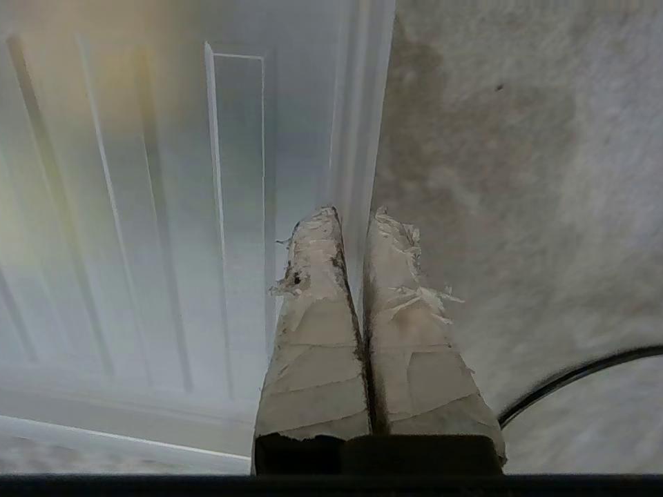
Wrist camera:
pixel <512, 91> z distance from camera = 214mm
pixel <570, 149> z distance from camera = 229mm
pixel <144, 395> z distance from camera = 326mm
